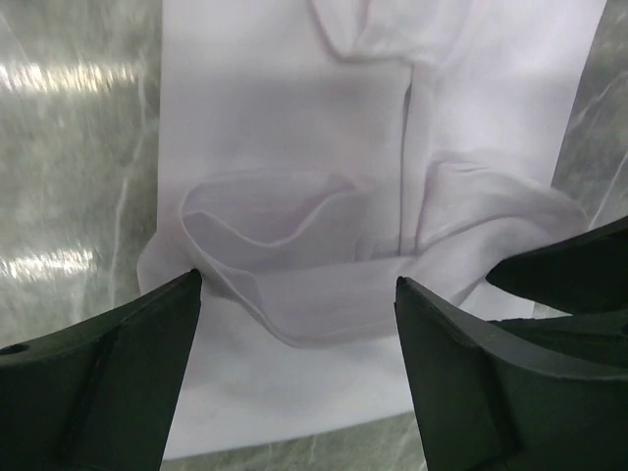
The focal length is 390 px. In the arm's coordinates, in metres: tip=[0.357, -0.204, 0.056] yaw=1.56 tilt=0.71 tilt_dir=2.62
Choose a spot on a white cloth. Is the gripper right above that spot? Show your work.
White cloth: at (354, 144)
Going straight down, the gripper lands at: (271, 256)
Gap right in the image ~ 0.043 m
Gap up in the image ~ 0.050 m
Image right, in the arm's axes = (cos(yaw), sin(yaw)) = (cos(1.56), sin(1.56)) = (0.011, 1.000)
Image up, in the arm's axes = (-sin(yaw), cos(yaw)) = (-1.000, 0.011)
Move = gap right * image right + gap up * image up = 0.043 * (0.011, 1.000) + 0.050 * (-1.000, 0.011) = (-0.050, 0.044) m
Goal = tip + move = (0.357, -0.204) + (-0.050, 0.044) = (0.307, -0.160) m
Length of the move = sqrt((-0.050)**2 + 0.044**2) = 0.067 m
Lined up (within 0.02 m)? 0.067 >= 0.02, so no
